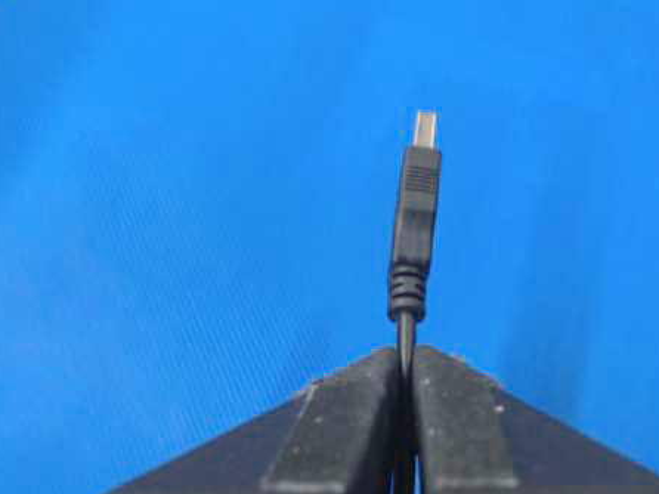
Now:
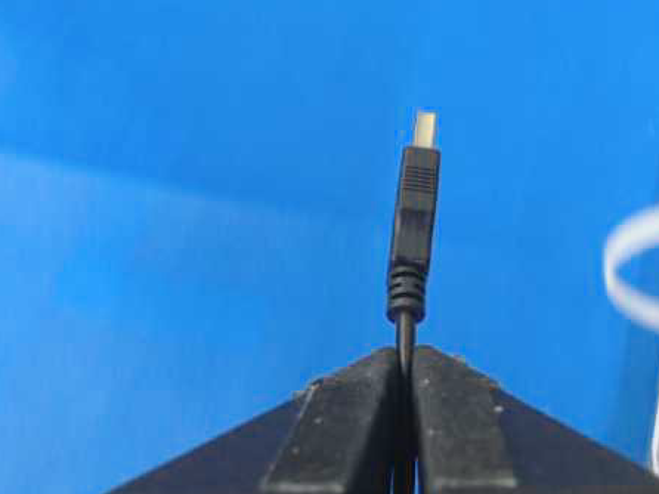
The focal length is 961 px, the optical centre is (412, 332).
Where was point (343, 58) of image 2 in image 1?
out of view
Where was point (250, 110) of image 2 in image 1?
out of view
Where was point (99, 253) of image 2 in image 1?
out of view
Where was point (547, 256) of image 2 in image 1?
out of view
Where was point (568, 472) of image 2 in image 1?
on the gripper
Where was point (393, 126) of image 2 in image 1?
out of view
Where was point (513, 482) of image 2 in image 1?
on the gripper
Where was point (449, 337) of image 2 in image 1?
out of view
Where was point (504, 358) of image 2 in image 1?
out of view
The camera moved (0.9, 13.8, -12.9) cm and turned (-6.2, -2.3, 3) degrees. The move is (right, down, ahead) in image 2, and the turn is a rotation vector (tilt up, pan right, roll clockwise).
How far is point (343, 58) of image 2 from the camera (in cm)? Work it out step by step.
Match in image 1: out of view, so can't triangulate
Estimated depth ≈ 31.3 cm
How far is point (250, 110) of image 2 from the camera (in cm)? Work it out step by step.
Match in image 1: out of view, so can't triangulate
Estimated depth ≈ 30.4 cm
